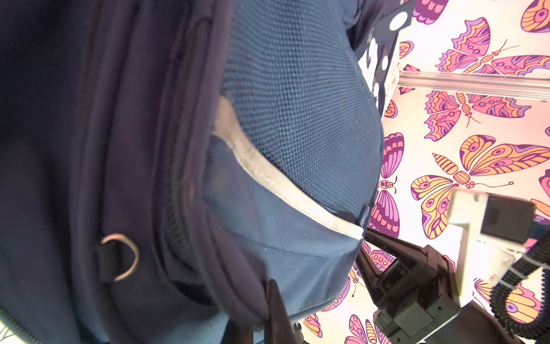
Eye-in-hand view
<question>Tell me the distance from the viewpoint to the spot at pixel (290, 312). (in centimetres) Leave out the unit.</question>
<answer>13.2</answer>
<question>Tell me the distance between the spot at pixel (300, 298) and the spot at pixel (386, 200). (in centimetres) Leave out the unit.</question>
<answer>66.4</answer>
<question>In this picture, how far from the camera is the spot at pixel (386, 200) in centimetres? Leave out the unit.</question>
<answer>70.4</answer>
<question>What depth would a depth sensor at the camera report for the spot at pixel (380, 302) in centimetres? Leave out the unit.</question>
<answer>21.7</answer>
